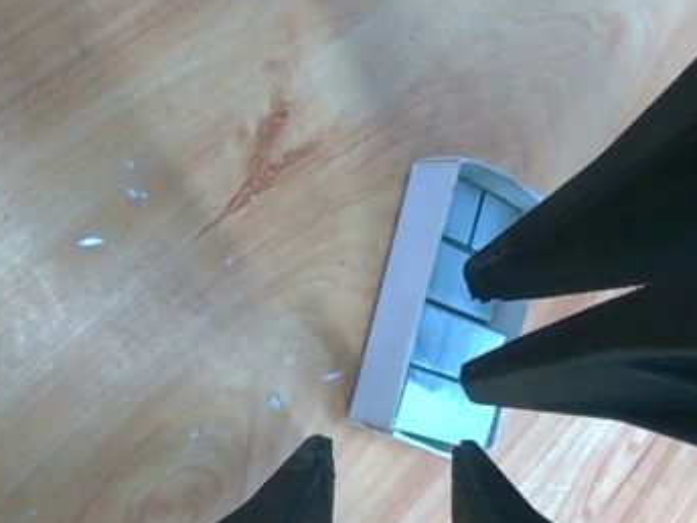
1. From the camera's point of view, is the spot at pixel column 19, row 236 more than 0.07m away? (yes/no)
Yes
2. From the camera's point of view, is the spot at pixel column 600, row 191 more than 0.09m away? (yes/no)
Yes
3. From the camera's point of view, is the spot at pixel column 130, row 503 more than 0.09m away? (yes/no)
Yes
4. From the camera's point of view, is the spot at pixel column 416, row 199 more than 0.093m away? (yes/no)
Yes
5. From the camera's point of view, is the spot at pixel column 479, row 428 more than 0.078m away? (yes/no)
Yes
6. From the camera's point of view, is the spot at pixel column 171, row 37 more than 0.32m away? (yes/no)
No
